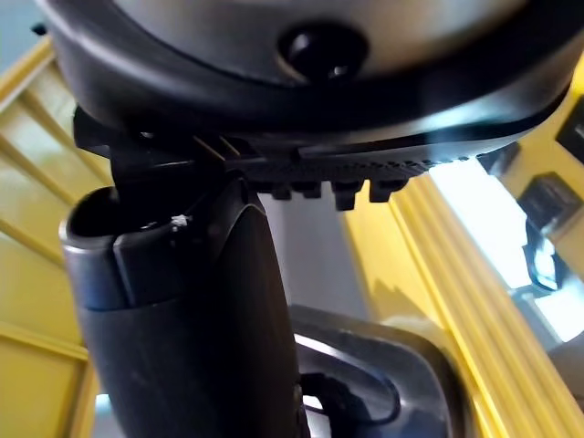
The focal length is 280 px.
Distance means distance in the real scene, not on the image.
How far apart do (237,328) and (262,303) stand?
0.036 ft

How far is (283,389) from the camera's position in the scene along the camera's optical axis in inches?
3.17

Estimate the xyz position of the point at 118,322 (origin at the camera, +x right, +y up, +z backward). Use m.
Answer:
(-0.036, -0.020, -0.055)

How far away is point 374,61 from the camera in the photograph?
0.152 ft

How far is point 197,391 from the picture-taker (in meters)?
0.060

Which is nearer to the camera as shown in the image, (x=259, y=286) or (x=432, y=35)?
(x=432, y=35)

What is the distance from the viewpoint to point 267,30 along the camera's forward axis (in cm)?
4.4

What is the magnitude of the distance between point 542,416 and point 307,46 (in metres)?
0.187

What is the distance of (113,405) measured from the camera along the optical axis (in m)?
0.061

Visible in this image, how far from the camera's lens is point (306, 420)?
0.371 feet

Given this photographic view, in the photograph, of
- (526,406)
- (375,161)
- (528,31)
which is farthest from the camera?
(526,406)

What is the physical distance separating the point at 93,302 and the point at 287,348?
0.175ft

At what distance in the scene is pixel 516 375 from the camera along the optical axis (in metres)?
0.141

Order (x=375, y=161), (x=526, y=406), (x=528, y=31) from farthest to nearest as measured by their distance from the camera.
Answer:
1. (x=526, y=406)
2. (x=375, y=161)
3. (x=528, y=31)

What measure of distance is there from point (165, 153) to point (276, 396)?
0.070 m

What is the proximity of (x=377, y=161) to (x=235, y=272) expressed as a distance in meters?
0.044

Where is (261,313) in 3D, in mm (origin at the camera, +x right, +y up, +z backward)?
(-10, -24, -73)

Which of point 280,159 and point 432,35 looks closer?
point 432,35

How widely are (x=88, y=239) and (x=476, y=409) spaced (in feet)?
0.606

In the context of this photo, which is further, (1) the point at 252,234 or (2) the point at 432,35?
(1) the point at 252,234

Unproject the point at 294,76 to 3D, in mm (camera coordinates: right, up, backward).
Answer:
(-1, 26, -48)

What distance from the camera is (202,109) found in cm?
5.2

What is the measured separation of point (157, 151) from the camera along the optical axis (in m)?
0.063
